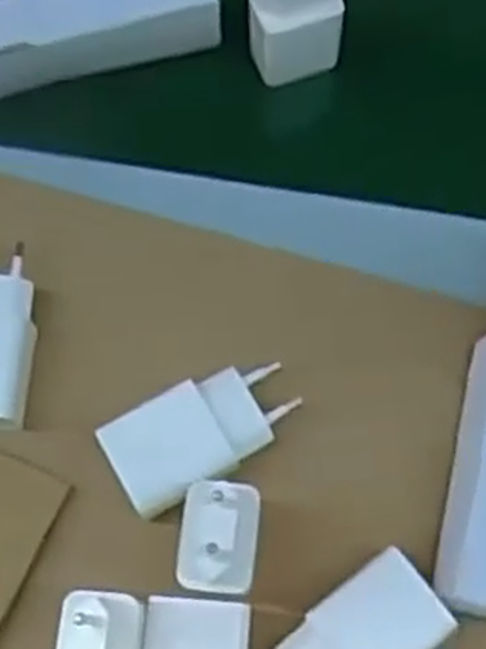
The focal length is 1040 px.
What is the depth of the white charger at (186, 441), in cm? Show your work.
Endpoints: (125, 494), (300, 398)
Real span ≈ 8.1 cm
Span in the image = √((300 − 125)² + (494 − 398)²) = 200 px
Depth = focal length × real span ÷ span in the image = 1040 × 8.1 ÷ 200 = 42.1 cm
